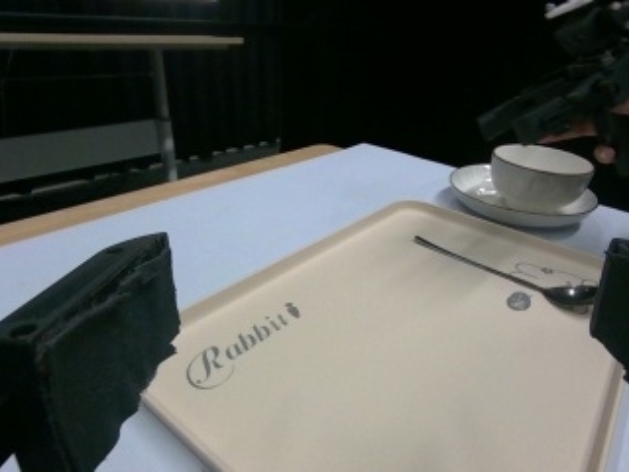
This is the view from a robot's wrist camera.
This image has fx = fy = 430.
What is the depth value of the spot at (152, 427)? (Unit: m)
The z-distance from the camera to the spot at (152, 427) is 0.239 m.
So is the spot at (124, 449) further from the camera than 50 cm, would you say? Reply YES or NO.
NO
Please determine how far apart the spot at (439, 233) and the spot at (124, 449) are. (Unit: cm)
The distance from the spot at (439, 233) to the spot at (124, 449) is 35.5 cm.
